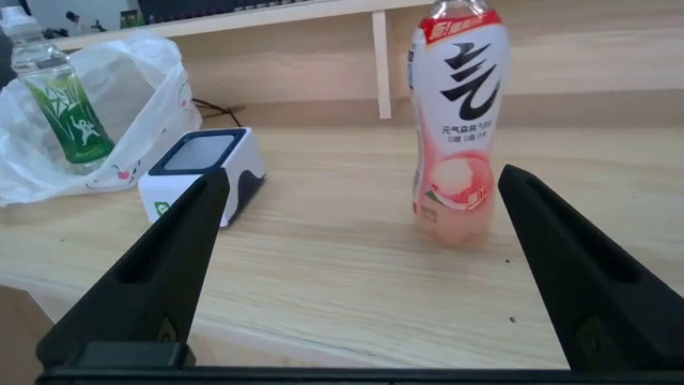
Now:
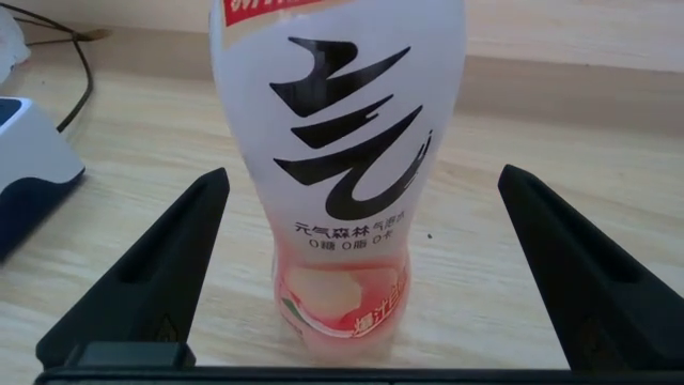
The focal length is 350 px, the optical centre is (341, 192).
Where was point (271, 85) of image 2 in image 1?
[444, 60]
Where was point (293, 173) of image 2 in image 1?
[447, 96]
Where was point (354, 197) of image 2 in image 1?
[471, 106]
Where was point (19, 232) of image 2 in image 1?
[242, 202]
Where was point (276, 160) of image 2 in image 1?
[440, 91]
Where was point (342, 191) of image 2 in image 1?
[466, 103]
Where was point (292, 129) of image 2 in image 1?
[451, 74]
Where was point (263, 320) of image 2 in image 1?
[402, 232]
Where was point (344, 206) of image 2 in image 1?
[467, 112]
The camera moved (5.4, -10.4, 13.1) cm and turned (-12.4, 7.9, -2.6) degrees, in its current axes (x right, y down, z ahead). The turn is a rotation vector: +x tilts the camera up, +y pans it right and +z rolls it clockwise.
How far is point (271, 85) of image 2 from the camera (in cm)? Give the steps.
Match in image 1: (444, 60)
Lens distortion: small
Without the rotation = (444, 60) rotated by (12.4, -7.9, 2.6) degrees = (410, -25)
Parallax in x = 410 − 271 = 139 px
Pixels from centre = 410 − 341 = 69 px
Depth = (focal length × move right − pixels from centre × move ahead) ÷ parallax = (350 × 5.4 − 69 × 13.1) ÷ 139 = (1890 − 903.9) ÷ 139 = 986.1 ÷ 139 = 7.1 cm
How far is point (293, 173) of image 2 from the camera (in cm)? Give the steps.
Match in image 1: (447, 96)
Lens distortion: small
Without the rotation = (447, 96) rotated by (12.4, -7.9, 2.6) degrees = (409, 17)
Parallax in y = 17 − 173 = -156 px
Pixels from centre = 17 − 192 = -175 px
Depth = (focal length × move down − pixels from centre × move ahead) ÷ parallax = (350 × (-10.4) − (-175) × 13.1) ÷ (-156) = (-3640 − (-2292.5)) ÷ (-156) = -1347.5 ÷ (-156) = 8.6 cm
